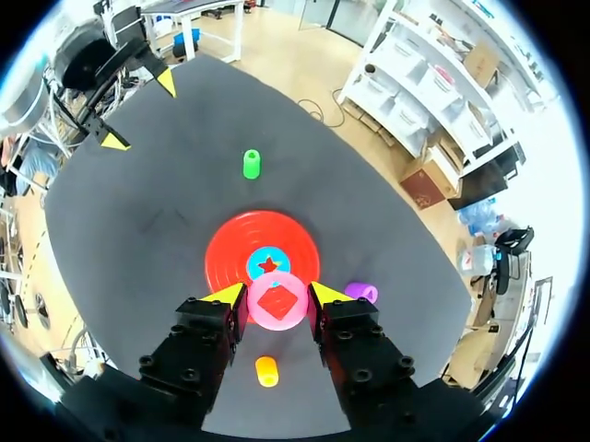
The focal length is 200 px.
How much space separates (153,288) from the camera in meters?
0.25

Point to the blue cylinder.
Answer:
(260, 263)

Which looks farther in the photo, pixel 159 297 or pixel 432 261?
pixel 432 261

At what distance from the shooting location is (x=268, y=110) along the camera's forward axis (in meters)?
0.36

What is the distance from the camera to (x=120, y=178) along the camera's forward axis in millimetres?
279

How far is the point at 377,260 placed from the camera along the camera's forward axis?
318 millimetres

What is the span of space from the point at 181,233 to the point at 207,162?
0.13 m

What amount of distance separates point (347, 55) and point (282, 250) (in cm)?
262.2

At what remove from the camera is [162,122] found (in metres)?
0.32

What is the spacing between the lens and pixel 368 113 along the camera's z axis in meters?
1.37

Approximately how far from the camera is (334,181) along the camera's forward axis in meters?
0.34

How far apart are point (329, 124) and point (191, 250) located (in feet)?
4.52

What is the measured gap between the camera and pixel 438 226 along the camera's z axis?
1274 mm

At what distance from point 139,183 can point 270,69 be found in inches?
68.04

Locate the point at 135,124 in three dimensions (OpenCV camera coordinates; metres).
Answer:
(-0.336, -0.206, 0.311)

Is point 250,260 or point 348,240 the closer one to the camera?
point 250,260

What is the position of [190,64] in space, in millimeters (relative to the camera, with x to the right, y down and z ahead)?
(-265, -425, 379)

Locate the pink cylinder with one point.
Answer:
(277, 302)

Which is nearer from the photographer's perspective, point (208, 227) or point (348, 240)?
point (208, 227)
